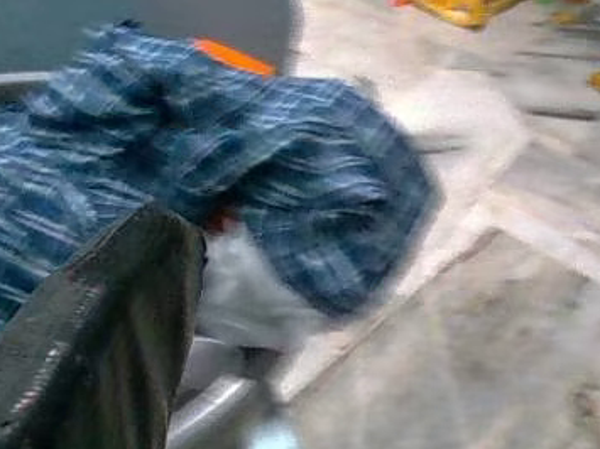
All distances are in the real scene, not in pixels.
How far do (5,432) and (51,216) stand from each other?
290mm

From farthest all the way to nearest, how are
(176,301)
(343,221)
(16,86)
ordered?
(16,86), (343,221), (176,301)

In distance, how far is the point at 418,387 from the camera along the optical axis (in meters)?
1.054

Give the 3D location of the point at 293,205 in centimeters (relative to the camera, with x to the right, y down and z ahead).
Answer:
(-0.2, -1.0, 34.5)

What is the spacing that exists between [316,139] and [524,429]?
0.827 m

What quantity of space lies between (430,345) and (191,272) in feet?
3.458

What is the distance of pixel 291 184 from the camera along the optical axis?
0.344 m

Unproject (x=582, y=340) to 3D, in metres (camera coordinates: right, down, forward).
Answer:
(0.491, 0.202, 1.137)

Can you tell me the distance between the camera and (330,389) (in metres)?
1.043

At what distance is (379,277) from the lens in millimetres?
360

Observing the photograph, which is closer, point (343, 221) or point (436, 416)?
point (343, 221)

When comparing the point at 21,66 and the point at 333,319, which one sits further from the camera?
the point at 21,66

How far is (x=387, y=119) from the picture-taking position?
0.424 m

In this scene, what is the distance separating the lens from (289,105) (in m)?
0.380

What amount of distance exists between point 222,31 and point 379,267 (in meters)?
0.305

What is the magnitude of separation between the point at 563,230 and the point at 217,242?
1112 millimetres

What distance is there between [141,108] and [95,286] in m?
0.318

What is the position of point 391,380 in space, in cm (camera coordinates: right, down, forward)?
(14.5, 24.5, 105.9)

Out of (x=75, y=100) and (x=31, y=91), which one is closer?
(x=75, y=100)

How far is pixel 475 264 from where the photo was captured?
1246 mm

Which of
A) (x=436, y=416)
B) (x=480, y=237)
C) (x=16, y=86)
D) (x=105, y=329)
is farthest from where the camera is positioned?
(x=480, y=237)

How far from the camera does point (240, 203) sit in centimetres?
36.1

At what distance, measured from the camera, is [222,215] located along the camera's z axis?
37.1 cm
